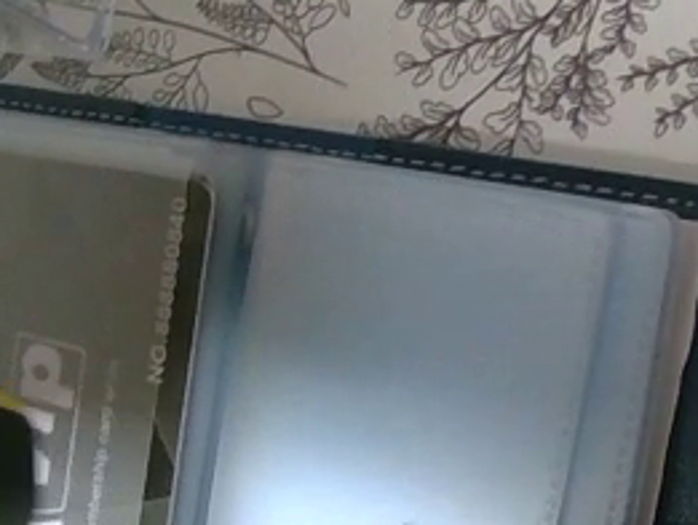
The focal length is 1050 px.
**Question:** How distant is the surface at x=520, y=451 from the black card seen at x=92, y=328 (inches)? Roughly is fine.
**Answer:** 3 inches.

**Question:** Give me the range from the camera to the surface at x=44, y=304. [inches] Roughly is fine.
**Answer:** 7 inches.

**Question:** Estimate the distance that separates the surface at x=44, y=304 and the surface at x=431, y=95. [inches] Roughly is fine.
**Answer:** 3 inches.

